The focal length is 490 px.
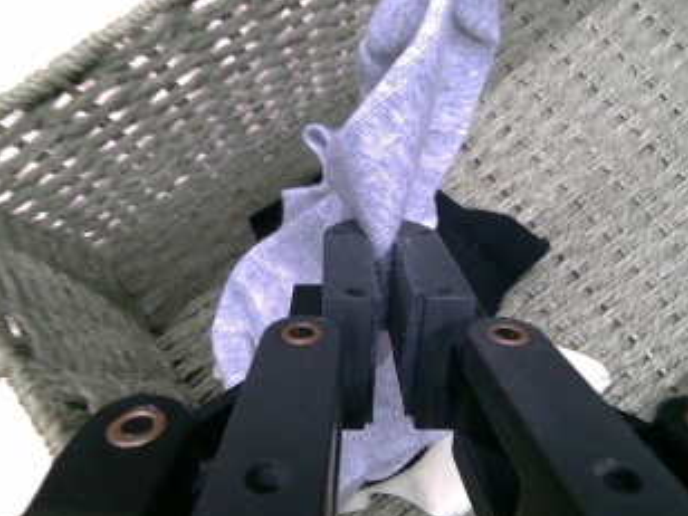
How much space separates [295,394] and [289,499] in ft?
0.05

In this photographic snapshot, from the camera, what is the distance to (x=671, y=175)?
0.24m

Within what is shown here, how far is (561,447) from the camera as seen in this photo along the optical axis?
2.10 inches

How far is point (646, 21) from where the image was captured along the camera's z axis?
263 mm

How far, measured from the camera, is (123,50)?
0.15 m

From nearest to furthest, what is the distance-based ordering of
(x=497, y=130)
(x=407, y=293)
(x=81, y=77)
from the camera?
(x=407, y=293) < (x=81, y=77) < (x=497, y=130)

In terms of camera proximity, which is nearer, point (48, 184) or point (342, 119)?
point (48, 184)

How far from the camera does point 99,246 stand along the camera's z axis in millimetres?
225

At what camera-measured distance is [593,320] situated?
23.0cm

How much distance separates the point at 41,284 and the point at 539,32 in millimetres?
268

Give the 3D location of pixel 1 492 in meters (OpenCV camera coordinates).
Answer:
(-0.165, 0.113, 0.231)

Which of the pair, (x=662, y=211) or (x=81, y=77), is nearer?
(x=81, y=77)

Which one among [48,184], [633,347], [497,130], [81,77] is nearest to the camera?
[81,77]

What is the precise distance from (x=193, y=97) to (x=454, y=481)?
19.0 centimetres

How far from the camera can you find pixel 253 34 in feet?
0.59

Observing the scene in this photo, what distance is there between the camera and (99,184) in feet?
0.64

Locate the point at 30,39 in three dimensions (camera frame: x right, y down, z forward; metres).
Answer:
(-0.184, -0.128, 0.282)

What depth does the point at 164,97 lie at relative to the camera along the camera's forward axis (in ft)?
0.58

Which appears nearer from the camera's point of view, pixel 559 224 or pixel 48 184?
pixel 48 184

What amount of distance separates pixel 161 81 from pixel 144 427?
0.467ft

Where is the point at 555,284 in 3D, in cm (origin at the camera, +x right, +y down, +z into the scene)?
(10.2, 1.3, 23.4)

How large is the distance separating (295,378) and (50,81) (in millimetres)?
131

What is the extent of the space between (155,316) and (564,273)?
0.662 ft
